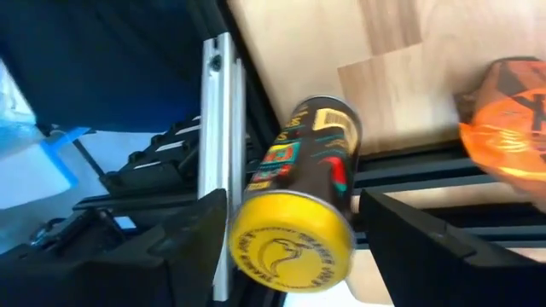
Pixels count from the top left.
Operator: How far from the camera would you say the surface at (227, 99) is? Use millimetres.
Robot: I'd say 164 mm.
Operator: Which would the camera see as farther away: the surface at (490, 43) or the surface at (392, 107)?
Robot: It would be the surface at (392, 107).
Operator: Is the surface at (465, 57) located more distant from the camera compared to the surface at (438, 184)?
Robot: no
Operator: Tell me how far into the scene the surface at (383, 42) sits, measured from the camera. Use millimetres.
Robot: It's 150 mm away.
